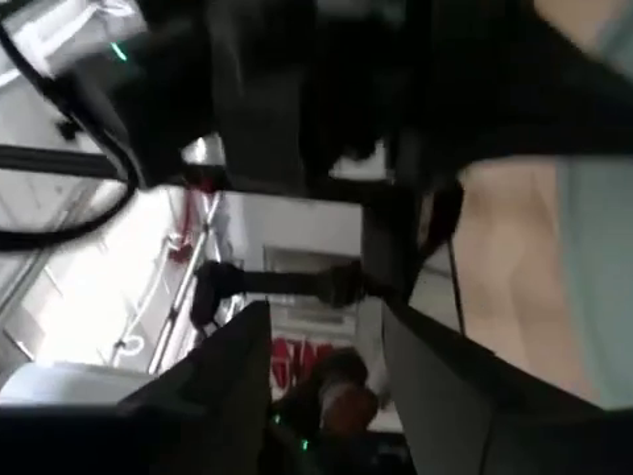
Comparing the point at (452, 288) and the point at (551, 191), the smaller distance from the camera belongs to the point at (551, 191).
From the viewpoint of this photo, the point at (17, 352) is 2.522 metres away.
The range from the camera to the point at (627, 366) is 0.237 metres.
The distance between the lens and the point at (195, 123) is 0.186 metres.
